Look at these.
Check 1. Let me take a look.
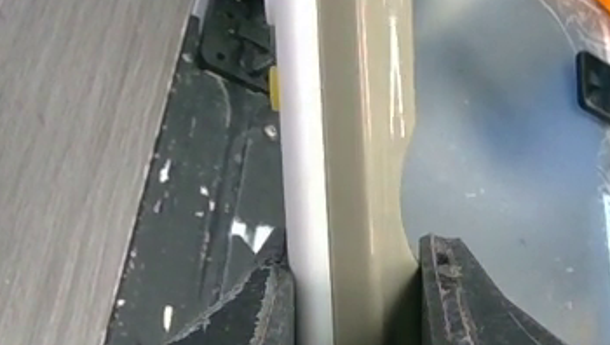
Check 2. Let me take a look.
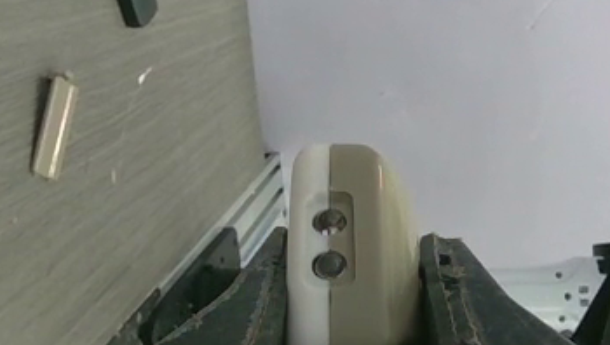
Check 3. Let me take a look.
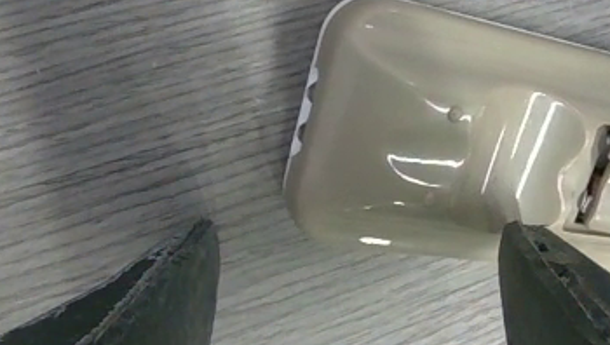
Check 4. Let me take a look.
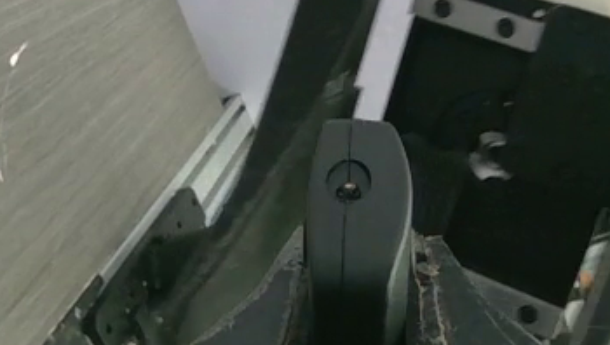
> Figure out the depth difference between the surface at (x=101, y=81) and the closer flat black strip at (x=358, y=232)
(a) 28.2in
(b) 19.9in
b
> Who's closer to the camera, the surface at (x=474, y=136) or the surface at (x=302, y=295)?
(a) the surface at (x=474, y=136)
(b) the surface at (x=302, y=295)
b
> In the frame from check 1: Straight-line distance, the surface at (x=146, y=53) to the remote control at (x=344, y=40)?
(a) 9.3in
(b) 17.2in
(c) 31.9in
b
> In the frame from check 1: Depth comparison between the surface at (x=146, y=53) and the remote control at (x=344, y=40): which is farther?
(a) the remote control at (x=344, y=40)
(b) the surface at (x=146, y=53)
b
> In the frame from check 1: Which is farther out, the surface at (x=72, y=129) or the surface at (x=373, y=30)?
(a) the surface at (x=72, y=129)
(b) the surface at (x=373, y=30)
a
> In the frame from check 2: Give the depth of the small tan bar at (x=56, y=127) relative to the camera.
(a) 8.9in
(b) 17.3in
b
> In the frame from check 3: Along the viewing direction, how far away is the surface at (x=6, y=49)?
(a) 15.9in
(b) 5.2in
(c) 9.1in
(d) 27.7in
b
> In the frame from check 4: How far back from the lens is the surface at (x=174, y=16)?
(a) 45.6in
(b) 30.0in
b
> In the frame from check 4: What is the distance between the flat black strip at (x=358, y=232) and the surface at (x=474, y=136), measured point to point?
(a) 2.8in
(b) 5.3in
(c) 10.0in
b
